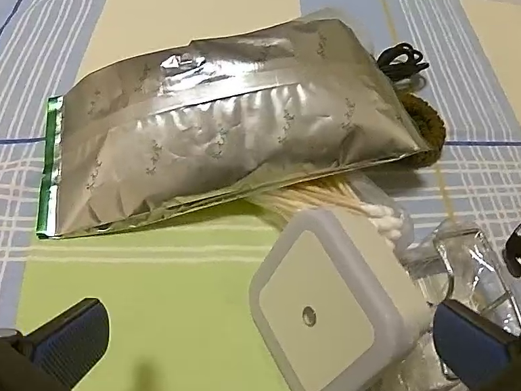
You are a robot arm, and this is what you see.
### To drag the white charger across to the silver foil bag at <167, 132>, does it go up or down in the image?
up

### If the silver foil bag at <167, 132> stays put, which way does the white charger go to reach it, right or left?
left

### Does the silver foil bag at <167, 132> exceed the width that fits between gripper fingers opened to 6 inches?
no

